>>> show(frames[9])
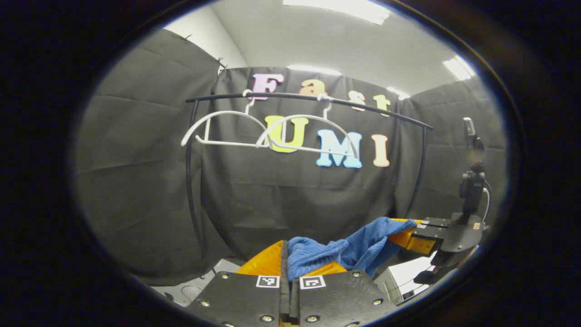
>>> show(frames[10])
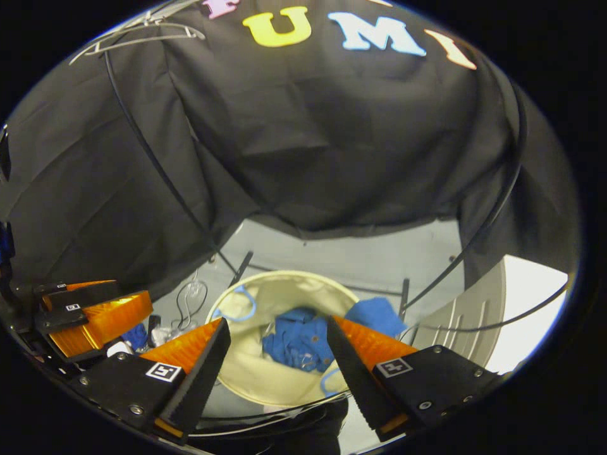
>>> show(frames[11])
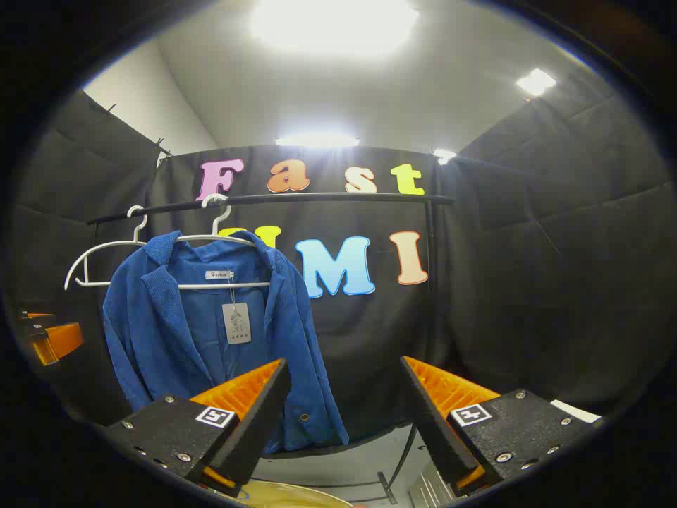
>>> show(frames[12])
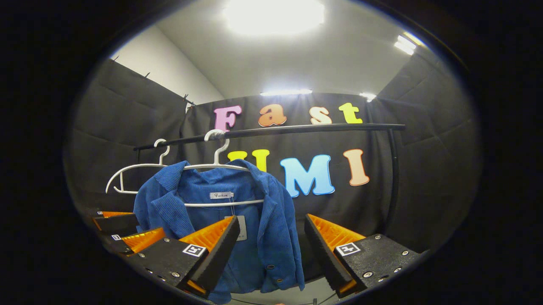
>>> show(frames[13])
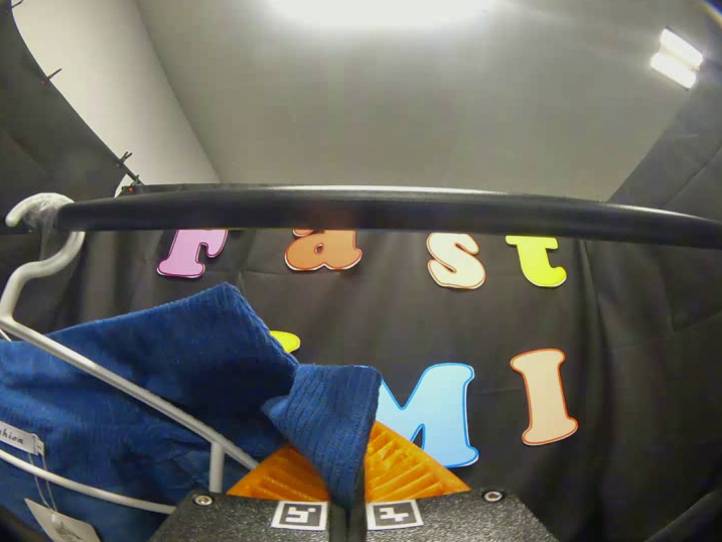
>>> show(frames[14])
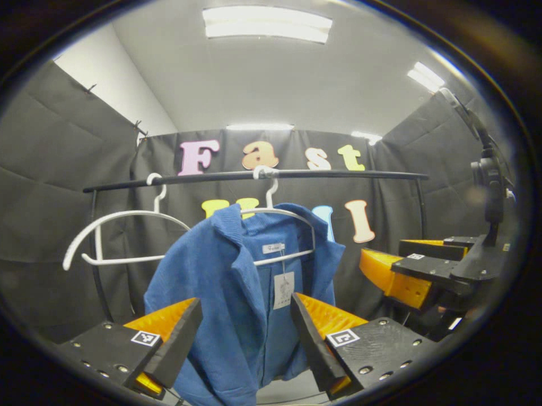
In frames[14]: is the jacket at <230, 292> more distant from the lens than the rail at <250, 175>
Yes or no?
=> no
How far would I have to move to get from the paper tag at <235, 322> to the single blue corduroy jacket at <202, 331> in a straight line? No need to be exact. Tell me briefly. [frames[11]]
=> 69 millimeters
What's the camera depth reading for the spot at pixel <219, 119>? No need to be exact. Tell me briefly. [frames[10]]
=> 746 millimeters from the camera.
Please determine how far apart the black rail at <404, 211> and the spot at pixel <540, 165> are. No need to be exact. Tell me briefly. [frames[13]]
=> approx 2600 millimeters
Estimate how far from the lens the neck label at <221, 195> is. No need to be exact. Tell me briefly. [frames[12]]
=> 273 millimeters or so.
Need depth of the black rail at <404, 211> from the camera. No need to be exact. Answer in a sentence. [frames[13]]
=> I'd estimate 110 millimeters.
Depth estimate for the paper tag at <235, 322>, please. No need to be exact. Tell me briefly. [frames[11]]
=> Around 371 millimeters.
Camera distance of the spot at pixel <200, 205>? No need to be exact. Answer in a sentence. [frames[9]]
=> It's roughly 873 millimeters from the lens.
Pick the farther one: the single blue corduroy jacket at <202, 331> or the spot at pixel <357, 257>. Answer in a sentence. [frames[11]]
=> The spot at pixel <357, 257> sits farther back.
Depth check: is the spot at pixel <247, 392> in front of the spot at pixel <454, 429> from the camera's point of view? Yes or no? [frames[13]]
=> yes
